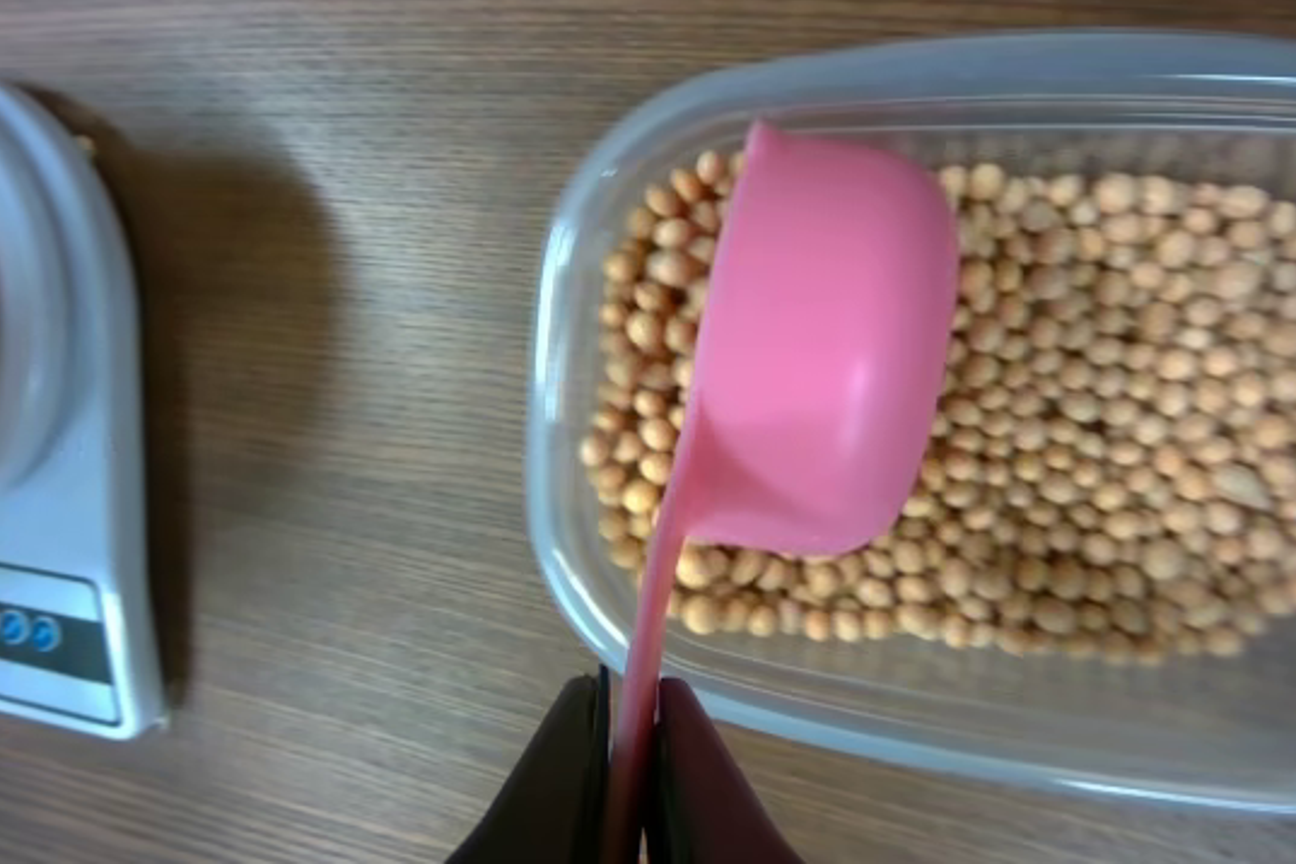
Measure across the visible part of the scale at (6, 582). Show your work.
Real size ≈ 21.0 cm
Edges: (15, 90), (15, 713)
Apparent size = 713 - 90 = 623 px
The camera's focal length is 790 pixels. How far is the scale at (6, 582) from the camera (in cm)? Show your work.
Distance = focal length · real size / apparent size = 790 · 21.0 / 623 = 26.6 cm
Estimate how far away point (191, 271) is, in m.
0.250
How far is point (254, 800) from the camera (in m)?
0.270
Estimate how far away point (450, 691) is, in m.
0.243
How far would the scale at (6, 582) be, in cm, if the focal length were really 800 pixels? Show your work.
Distance = focal length · real size / apparent size = 800 · 21.0 / 623 = 27.0 cm
